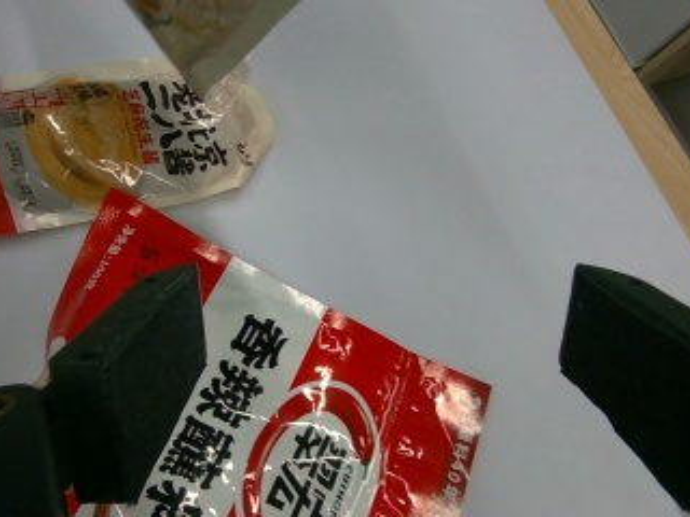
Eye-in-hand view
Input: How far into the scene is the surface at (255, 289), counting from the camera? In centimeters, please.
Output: Somewhere near 24.3 centimeters.
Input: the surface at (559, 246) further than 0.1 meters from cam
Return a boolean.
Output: True
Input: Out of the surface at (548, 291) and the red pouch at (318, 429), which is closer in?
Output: It's the red pouch at (318, 429).
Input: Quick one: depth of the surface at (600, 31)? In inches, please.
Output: Looks like 17.6 inches.
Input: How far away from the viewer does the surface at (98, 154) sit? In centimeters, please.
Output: It's 23.1 centimeters away.
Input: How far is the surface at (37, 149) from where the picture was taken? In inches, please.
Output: That's 8.7 inches.
